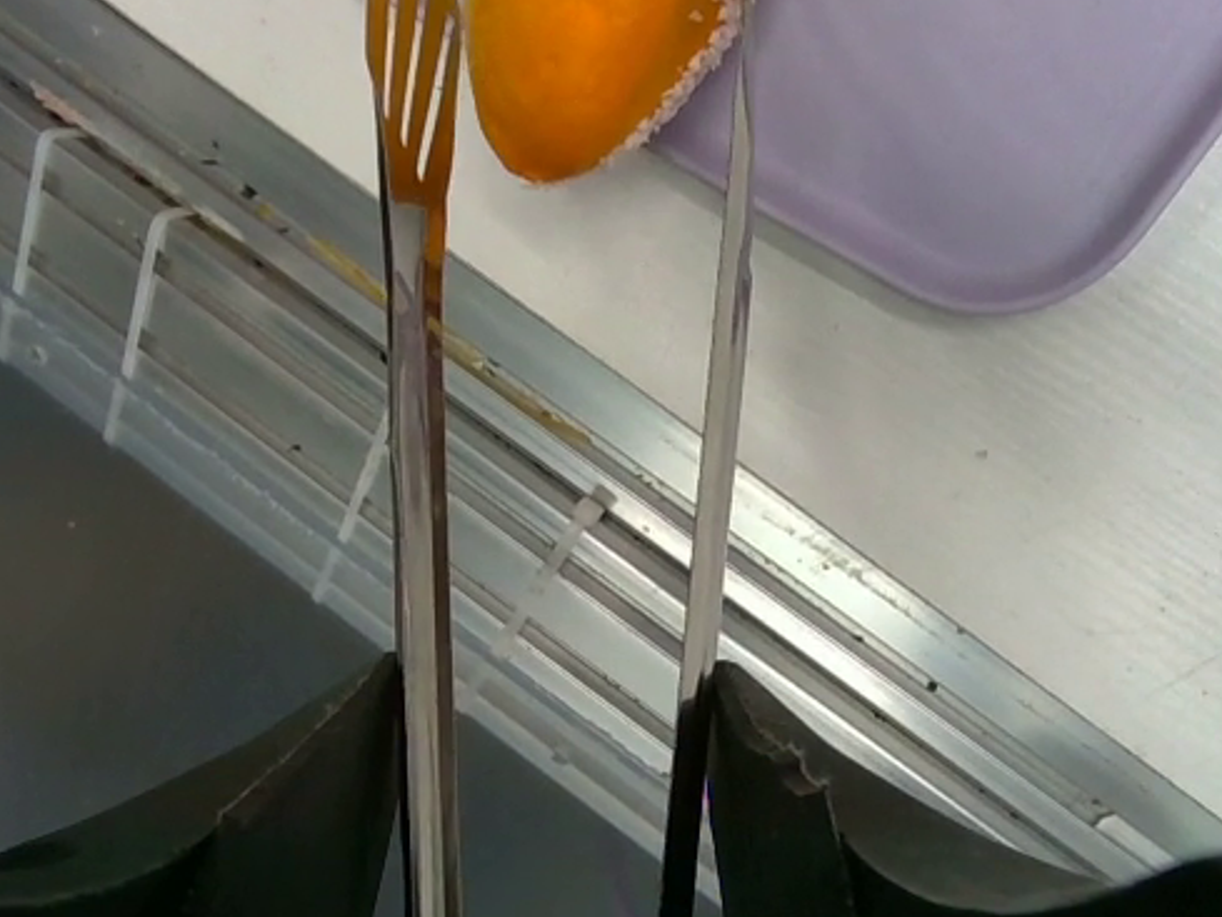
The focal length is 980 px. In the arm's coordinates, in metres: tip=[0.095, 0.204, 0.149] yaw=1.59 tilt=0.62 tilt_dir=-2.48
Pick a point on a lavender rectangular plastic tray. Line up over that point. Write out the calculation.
Lavender rectangular plastic tray: at (995, 136)
Spot straight below the gripper: (775, 453)
Gap right in the picture ≈ 0.045 m
Gap up in the picture ≈ 0.079 m
Picture right, in the arm's axes = (cos(yaw), sin(yaw)) = (cos(1.59), sin(1.59)) = (-0.019, 1.000)
Picture up, in the arm's axes = (-sin(yaw), cos(yaw)) = (-1.000, -0.019)
Move = gap right × picture right + gap up × picture up = 0.045 × (-0.019, 1.000) + 0.079 × (-1.000, -0.019) = (-0.080, 0.043) m
New position = tip + move = (0.095, 0.204) + (-0.080, 0.043) = (0.015, 0.247) m
Length of the move = √((-0.080)² + 0.043²) = 0.091 m
Lined up to begin with (within 0.02 m)? 0.091 ≥ 0.02, so no
